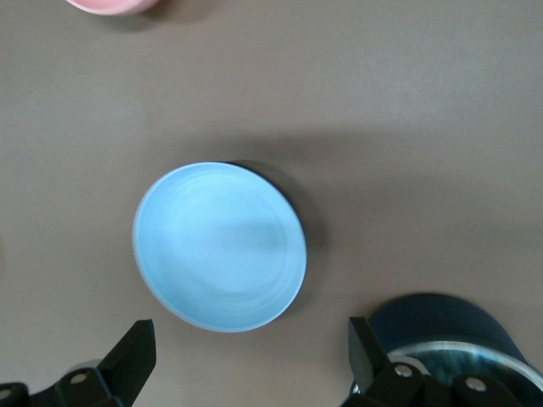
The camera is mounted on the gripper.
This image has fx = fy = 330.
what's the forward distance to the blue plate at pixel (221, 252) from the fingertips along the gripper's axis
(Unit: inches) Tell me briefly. 8.7 inches.
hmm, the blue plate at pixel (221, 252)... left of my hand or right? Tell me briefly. Left, I think.
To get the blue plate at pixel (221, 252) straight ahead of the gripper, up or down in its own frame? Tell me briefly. You'd move down.
